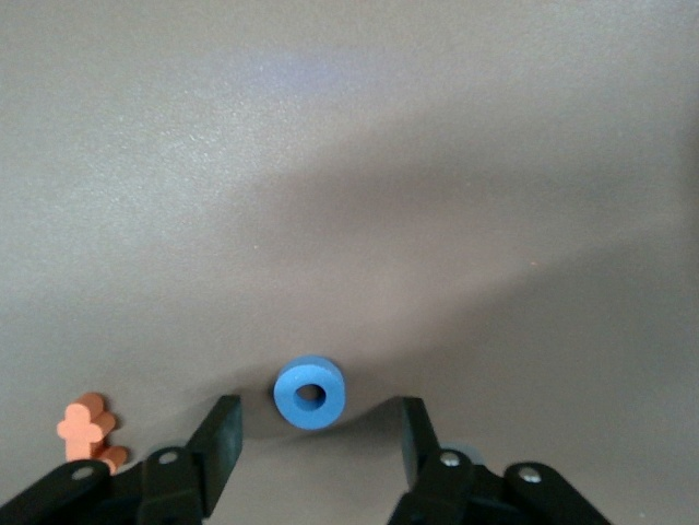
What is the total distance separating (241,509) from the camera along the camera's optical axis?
0.16 metres

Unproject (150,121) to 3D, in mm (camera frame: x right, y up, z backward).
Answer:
(-65, 46, -136)

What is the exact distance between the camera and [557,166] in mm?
137

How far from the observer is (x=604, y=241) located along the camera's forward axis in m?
0.14

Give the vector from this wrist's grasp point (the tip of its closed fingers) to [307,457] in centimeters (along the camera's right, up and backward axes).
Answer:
(-0.6, -1.3, 0.5)

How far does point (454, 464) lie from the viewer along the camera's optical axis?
0.11 meters

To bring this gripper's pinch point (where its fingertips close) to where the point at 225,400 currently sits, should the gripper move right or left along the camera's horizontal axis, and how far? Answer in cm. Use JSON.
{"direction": "left", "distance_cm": 3.4}

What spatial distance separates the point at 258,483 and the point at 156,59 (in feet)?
0.51

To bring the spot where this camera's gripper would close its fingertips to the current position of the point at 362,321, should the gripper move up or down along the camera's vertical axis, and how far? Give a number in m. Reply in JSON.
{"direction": "up", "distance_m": 0.040}

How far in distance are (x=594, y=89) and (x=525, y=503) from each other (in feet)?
0.40

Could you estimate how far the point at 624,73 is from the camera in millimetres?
131

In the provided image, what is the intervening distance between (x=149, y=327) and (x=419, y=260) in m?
0.10

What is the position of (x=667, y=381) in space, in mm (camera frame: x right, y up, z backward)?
(114, -42, -151)

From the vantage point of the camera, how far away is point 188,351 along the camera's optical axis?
0.15 meters

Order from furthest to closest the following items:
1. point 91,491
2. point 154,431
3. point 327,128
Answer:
point 154,431, point 327,128, point 91,491

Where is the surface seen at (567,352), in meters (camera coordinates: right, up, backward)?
(0.077, -0.032, -0.150)

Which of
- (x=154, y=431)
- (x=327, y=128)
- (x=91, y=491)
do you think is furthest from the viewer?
(x=154, y=431)

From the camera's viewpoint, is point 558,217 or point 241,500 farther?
point 241,500

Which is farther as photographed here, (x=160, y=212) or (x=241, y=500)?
(x=241, y=500)

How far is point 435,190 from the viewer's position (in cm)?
13.9

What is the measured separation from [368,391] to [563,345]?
71mm

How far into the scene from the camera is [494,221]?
141 millimetres

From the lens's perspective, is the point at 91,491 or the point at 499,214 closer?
the point at 91,491

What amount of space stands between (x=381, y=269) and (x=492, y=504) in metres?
0.07

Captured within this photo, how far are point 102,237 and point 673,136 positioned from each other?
0.628 feet

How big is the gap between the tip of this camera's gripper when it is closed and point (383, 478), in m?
0.03

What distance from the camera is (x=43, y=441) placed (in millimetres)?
159
